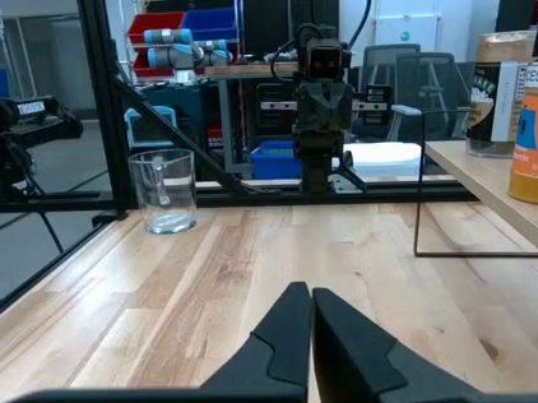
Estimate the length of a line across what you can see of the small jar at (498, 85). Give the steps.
Actual span ≈ 10.9 cm
Edge pixels: (487, 156), (507, 32)
Apparent span = √((507 - 487)² + (156 - 32)²) = 126 px
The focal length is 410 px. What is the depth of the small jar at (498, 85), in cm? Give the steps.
Depth = focal length × actual span / apparent span = 410 × 10.9 / 126 = 35.5 cm
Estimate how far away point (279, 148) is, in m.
2.39
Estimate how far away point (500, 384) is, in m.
0.32
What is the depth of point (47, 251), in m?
2.63
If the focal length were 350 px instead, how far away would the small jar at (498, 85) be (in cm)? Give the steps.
Depth = focal length × actual span / apparent span = 350 × 10.9 / 126 = 30.3 cm
